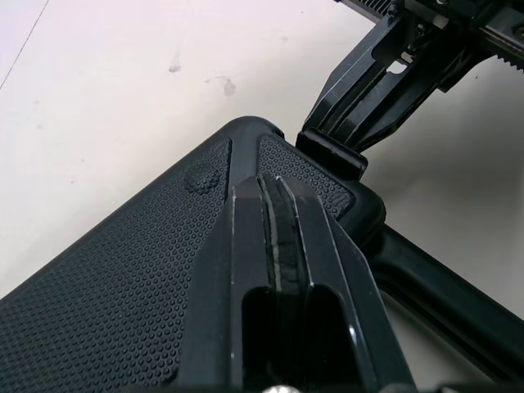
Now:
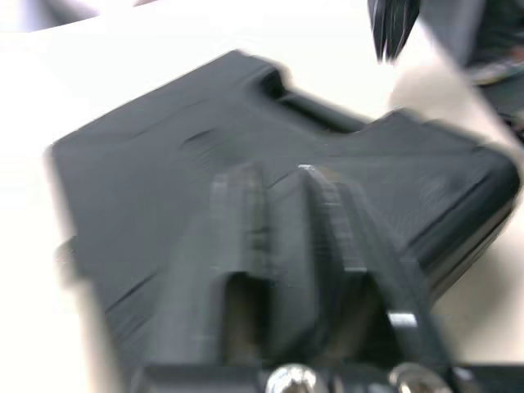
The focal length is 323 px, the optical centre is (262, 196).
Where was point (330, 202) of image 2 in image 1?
moved
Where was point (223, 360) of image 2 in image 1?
on the gripper
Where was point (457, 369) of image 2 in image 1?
on the gripper
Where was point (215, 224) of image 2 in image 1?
moved
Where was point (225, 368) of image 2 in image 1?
on the gripper
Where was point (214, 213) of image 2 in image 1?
moved
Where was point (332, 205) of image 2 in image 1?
moved
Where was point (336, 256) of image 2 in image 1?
on the gripper
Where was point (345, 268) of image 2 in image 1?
on the gripper
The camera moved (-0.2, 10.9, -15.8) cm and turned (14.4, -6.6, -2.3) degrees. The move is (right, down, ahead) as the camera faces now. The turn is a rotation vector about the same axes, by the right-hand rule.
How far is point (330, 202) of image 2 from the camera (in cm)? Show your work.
In image 1: it moved, so can't triangulate
Estimated depth ≈ 7.1 cm
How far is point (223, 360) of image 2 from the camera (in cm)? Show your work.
In image 1: it moves with the camera, so can't triangulate
Estimated depth ≈ 6.0 cm
